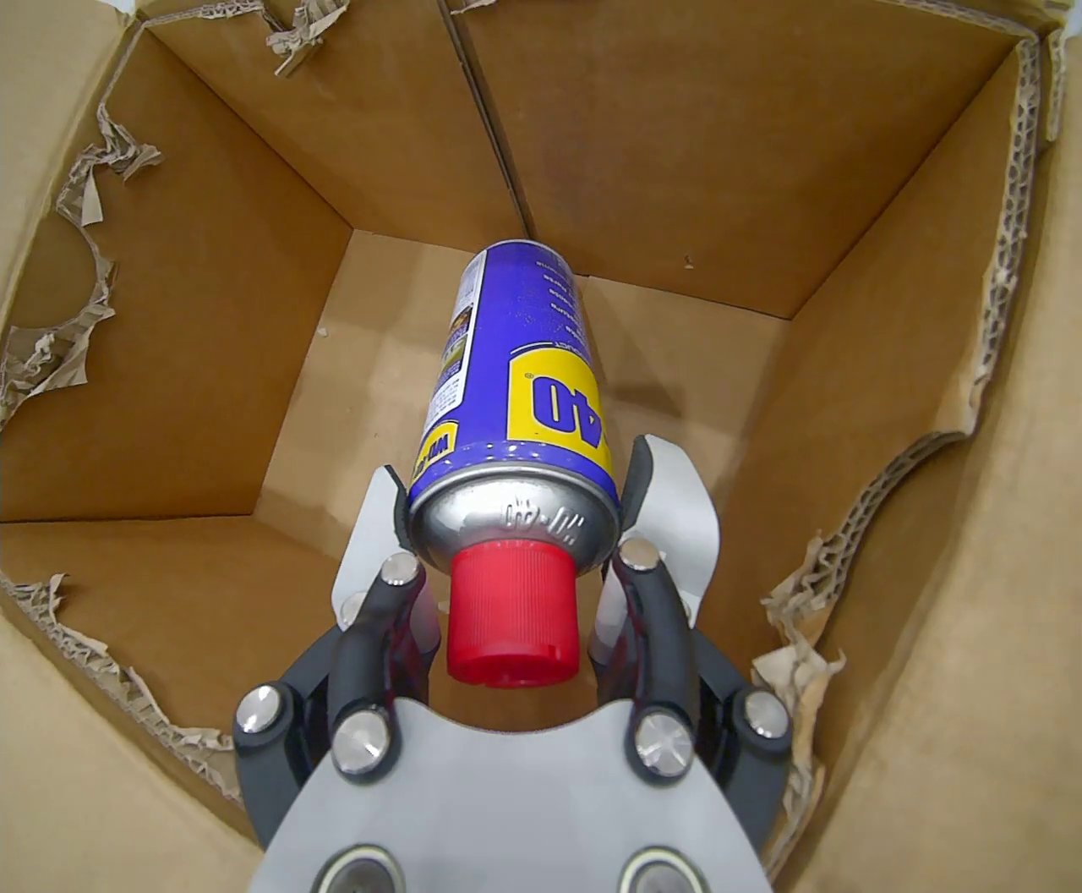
Edge to edge, the spray can at x=512, y=491 spans 0.054 m.
Between the box at x=801, y=215 and the spray can at x=512, y=491, the one lying at greater depth is the box.
